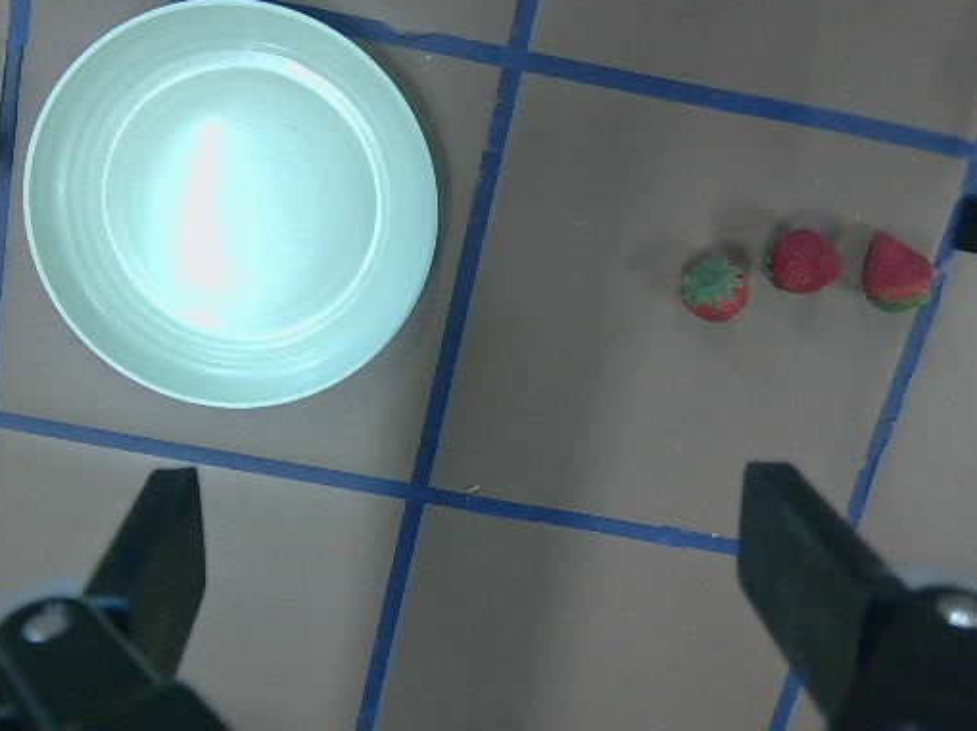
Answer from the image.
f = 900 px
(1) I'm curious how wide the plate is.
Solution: 19.6 cm
